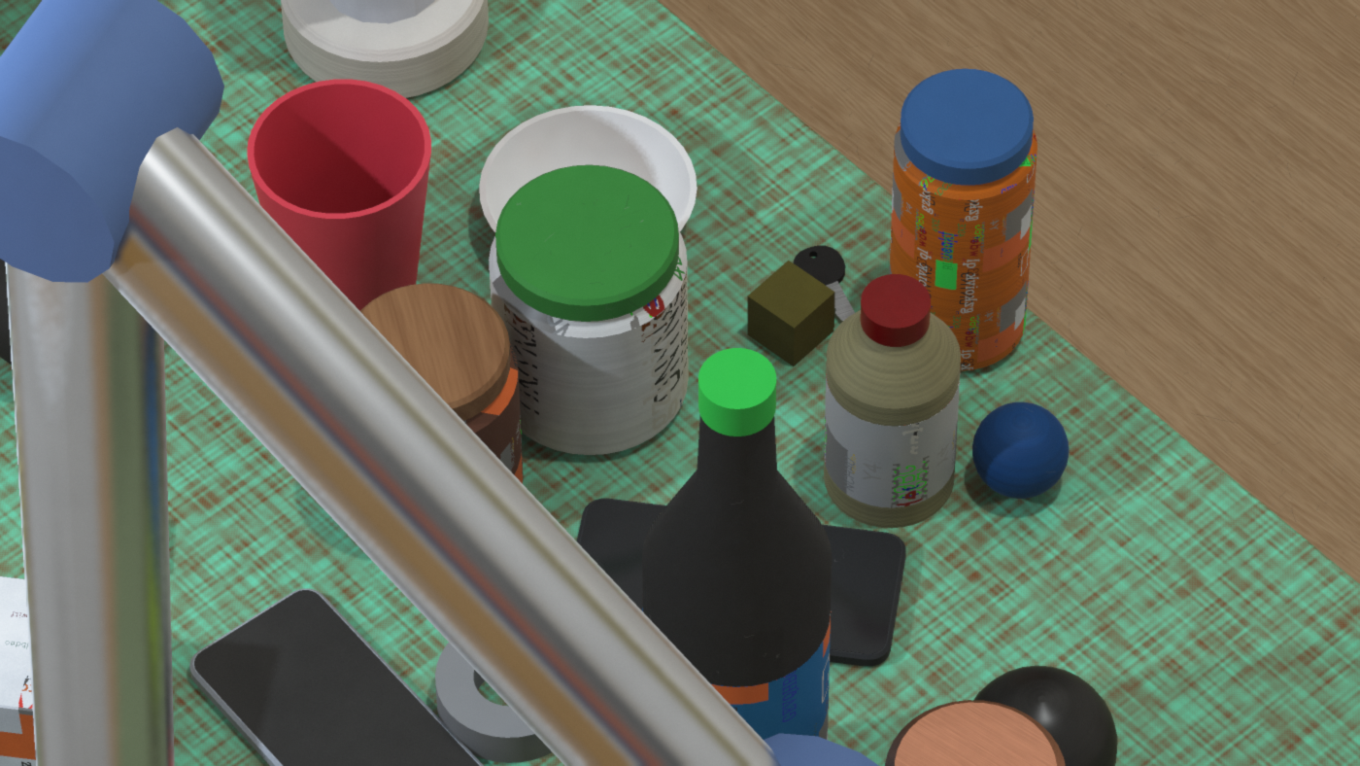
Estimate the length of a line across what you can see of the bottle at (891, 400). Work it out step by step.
True size ≈ 5.7 cm
Edges: (825, 398), (957, 403)
Apparent size = √((957 - 825)² + (403 - 398)²) = 132 px
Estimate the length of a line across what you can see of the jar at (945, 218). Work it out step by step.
True size ≈ 6.2 cm
Edges: (892, 216), (1031, 222)
Apparent size = √((1031 - 892)² + (222 - 216)²) = 139 px
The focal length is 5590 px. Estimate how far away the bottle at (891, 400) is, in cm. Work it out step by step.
Depth = focal length × true size / apparent size = 5590 × 5.7 / 132 = 241.4 cm
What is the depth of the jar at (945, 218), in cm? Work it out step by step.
Depth = focal length × true size / apparent size = 5590 × 6.2 / 139 = 249.3 cm
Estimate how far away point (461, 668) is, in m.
2.41
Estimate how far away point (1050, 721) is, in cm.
233.2
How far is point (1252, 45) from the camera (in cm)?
382.3
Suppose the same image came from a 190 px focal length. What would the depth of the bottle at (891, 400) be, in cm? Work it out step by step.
Depth = focal length × true size / apparent size = 190 × 5.7 / 132 = 8.2 cm
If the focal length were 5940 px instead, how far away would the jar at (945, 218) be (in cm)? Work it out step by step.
Depth = focal length × true size / apparent size = 5940 × 6.2 / 139 = 264.9 cm
